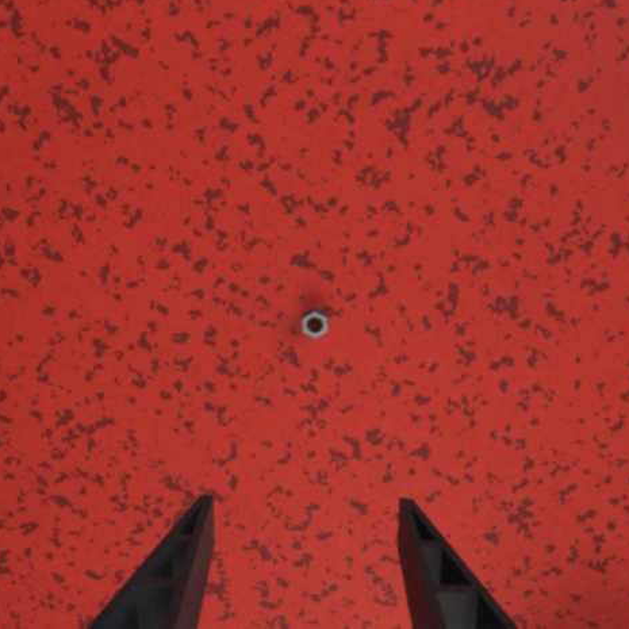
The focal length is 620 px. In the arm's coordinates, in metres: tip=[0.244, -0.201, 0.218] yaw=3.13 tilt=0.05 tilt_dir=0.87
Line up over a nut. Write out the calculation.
Nut: at (311, 330)
Where the gripper would land: (316, 322)
Gap right in the picture ≈ -0.001 m
Gap up in the picture ≈ -0.002 m
Picture right, in the arm's axes = (cos(yaw), sin(yaw)) = (cos(3.13), sin(3.13)) = (-1.000, 0.012)
Picture up, in the arm's axes = (-sin(yaw), cos(yaw)) = (-0.012, -1.000)
Move = gap right * picture right + gap up * picture up = -0.001 * (-1.000, 0.012) + (-0.002) * (-0.012, -1.000) = (0.001, 0.002) m
Goal = tip + move = (0.244, -0.201) + (0.001, 0.002) = (0.245, -0.199) m
Distance to move = sqrt(0.001^2 + 0.002^2) = 0.002 m
Lined up to begin with (within 0.02 m)? 0.002 < 0.02, so yes
